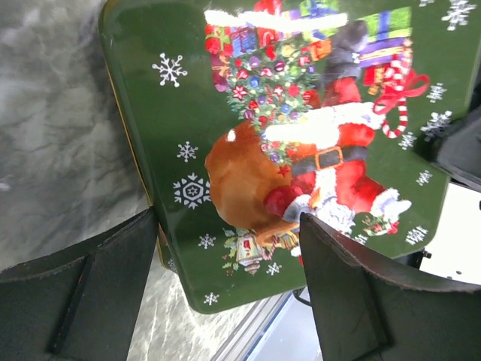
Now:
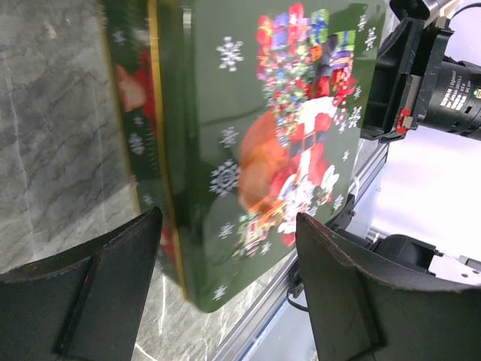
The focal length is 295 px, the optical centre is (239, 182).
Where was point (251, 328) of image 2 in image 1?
[261, 318]
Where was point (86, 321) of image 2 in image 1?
on the gripper
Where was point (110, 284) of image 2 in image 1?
on the gripper
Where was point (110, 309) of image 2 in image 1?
on the gripper
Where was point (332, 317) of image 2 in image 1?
on the gripper
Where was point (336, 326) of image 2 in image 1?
on the gripper
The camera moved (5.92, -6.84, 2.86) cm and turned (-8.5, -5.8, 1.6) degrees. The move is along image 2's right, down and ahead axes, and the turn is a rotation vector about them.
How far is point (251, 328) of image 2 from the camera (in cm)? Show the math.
Same point in image 1: (261, 318)
Lens distortion: small
Corrected for the turn = (261, 318) rotated by (8.5, 5.8, -1.6) degrees = (292, 268)
Shift in y = 268 - 328 = -60 px
Pixels from centre = 268 - 182 = 86 px
Depth = (focal length × move down - pixels from centre × move ahead) / shift = (295 × (-6.84) - 86 × 2.86) / (-60) = (-2017.8 - 245.96) / (-60) = -2263.76 / (-60) = 37.7 cm
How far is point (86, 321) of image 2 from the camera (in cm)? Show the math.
Same point in image 1: it moves with the camera, so can't triangulate
Estimated depth ≈ 7.8 cm
